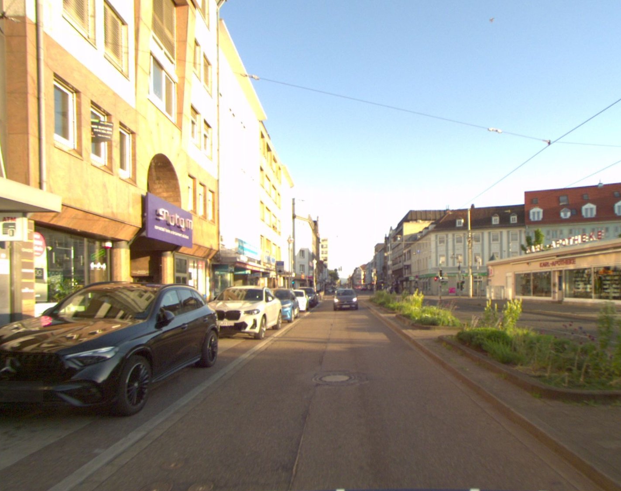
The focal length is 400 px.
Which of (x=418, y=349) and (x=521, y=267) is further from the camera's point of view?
(x=521, y=267)

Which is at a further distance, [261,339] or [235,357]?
[261,339]

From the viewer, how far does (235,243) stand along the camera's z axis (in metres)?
28.0

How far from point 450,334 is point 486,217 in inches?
2419

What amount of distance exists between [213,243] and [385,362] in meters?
14.8

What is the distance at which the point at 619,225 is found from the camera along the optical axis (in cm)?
5605

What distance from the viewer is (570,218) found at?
5921 centimetres

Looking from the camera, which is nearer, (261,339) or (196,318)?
(196,318)

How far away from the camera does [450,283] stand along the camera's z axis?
67.0 m

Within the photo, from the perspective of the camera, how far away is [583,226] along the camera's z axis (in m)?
58.2

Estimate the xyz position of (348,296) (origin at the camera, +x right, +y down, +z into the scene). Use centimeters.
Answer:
(279, 365, 2739)

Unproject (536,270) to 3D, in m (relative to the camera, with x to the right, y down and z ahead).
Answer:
(18.69, 2.10, 31.31)

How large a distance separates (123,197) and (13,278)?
14.9 feet

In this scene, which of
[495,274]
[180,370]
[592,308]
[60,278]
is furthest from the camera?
[495,274]

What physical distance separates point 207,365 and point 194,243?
39.7 feet

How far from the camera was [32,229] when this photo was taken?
10416mm

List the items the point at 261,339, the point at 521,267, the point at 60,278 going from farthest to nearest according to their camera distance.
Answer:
the point at 521,267
the point at 60,278
the point at 261,339

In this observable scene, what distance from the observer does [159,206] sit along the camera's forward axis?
14844mm

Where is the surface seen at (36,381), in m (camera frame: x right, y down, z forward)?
(-2.76, 1.39, 4.13)

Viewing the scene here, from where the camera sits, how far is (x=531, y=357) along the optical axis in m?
6.48

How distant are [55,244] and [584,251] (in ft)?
92.8

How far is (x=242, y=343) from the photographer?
1186 centimetres

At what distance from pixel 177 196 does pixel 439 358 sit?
523 inches
